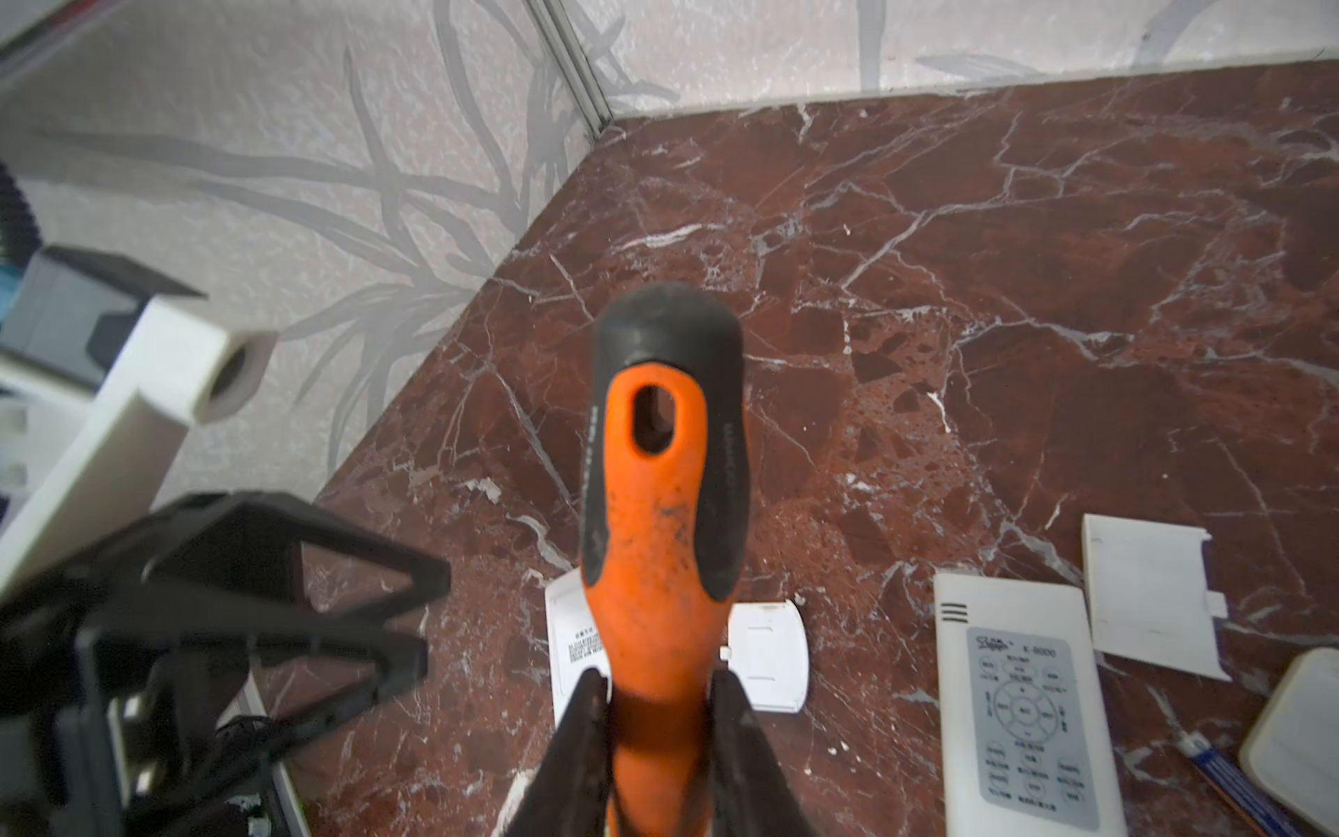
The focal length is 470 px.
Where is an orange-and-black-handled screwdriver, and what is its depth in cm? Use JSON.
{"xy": [667, 457], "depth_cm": 6.8}
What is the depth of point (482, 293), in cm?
56.9
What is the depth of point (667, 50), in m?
0.570
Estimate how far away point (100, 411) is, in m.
0.128
